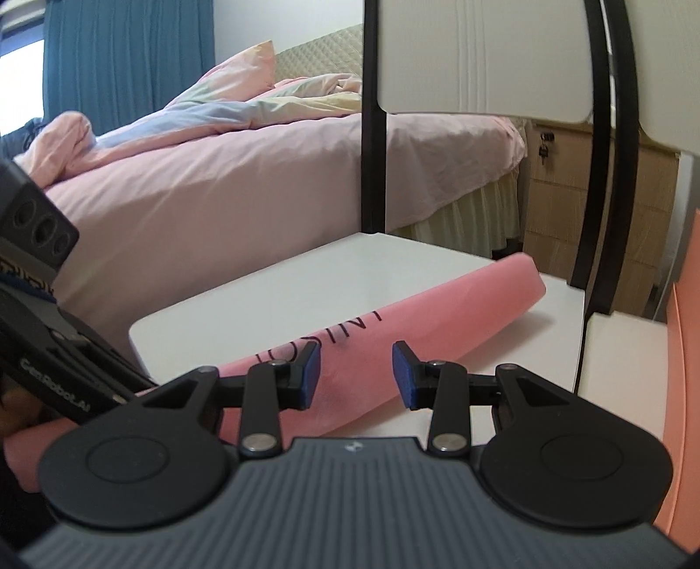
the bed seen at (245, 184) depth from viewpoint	37.4 cm.
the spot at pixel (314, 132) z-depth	46.1 cm.
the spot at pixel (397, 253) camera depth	42.3 cm.
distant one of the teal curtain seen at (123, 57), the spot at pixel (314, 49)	The teal curtain seen at (123, 57).
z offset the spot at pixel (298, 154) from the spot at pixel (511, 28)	15.4 cm.
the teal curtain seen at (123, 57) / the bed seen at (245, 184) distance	307.2 cm.
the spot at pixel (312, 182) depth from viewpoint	44.1 cm.
